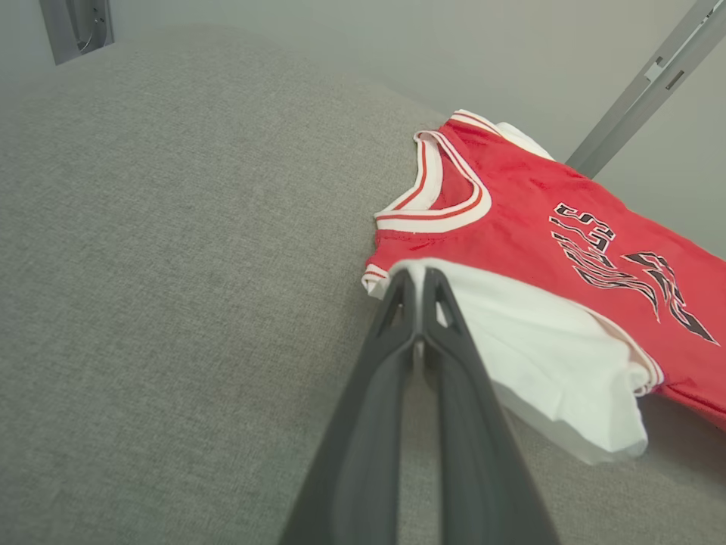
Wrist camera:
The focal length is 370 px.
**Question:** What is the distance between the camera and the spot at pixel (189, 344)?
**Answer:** roughly 18.8 cm

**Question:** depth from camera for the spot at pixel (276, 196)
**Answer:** roughly 25.4 cm

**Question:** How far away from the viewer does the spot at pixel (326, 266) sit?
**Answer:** roughly 23.1 cm

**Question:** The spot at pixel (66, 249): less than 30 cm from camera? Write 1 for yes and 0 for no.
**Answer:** 1

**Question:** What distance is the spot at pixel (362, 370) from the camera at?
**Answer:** roughly 7.2 cm

